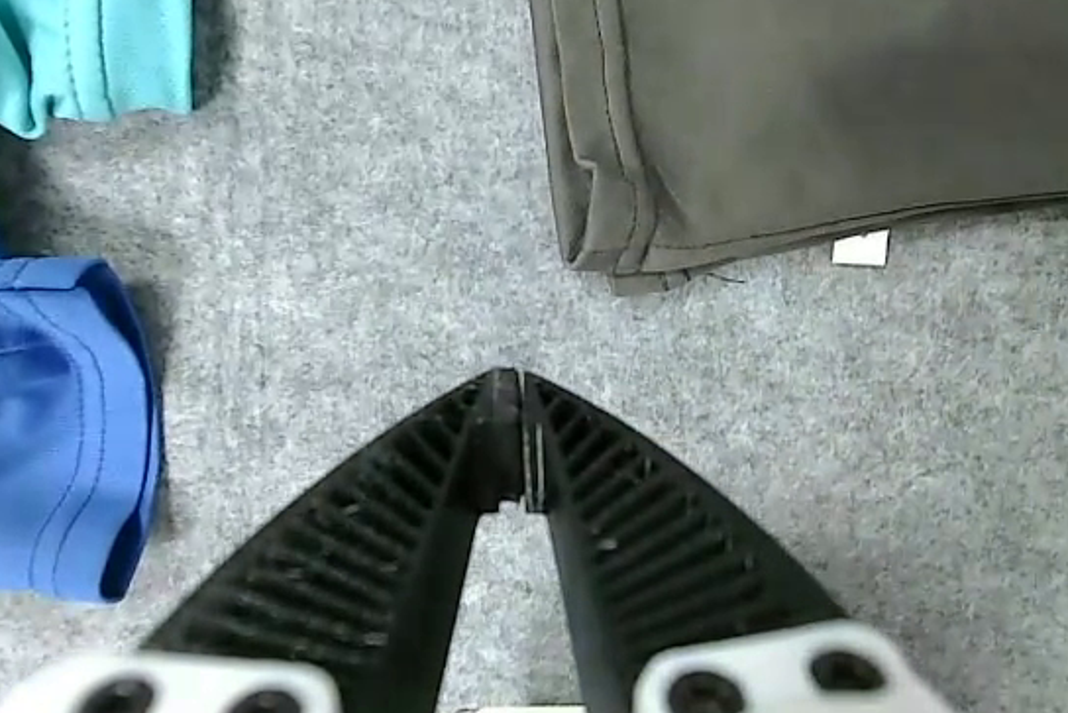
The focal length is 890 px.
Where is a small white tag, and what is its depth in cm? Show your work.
Location: (858, 250)
Endpoints: (833, 248), (886, 248)
Apparent size = 886 − 833 = 53 px
Physical size ≈ 1.3 cm
Depth = focal length × physical size ÷ apparent size = 890 × 1.3 ÷ 53 = 21.8 cm
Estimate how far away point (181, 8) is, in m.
0.213
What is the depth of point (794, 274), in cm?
23.3
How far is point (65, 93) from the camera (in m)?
0.207
